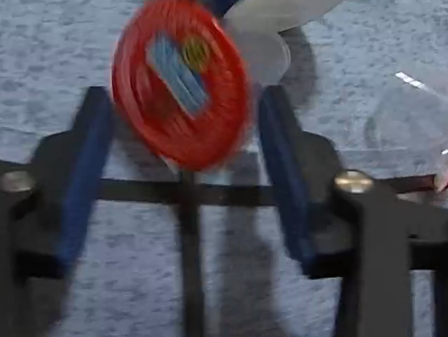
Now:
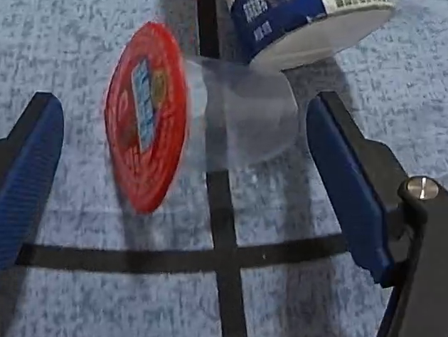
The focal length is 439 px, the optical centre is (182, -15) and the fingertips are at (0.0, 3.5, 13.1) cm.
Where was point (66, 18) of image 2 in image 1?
out of view
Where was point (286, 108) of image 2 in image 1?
[253, 63]
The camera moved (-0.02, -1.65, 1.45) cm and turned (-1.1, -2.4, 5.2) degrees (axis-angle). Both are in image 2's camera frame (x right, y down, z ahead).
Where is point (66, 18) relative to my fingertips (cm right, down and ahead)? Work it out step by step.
In image 1: out of view, so can't triangulate
Depth ≈ 13.8 cm
Right of the camera = (x - centre x) × depth / focal length = (66 - 182) × 13.8 / 439 = -3.6 cm
Down from the camera = (y - centre y) × depth / focal length = (18 - (-15)) × 13.8 / 439 = 1.0 cm
From the fingertips = (right, down, depth) - fingertips = (-3.6, 1.0, 13.8) - (0.0, 3.5, 13.1) = (-3.6, -2.5, 0.7) cm
Between the fingers? no
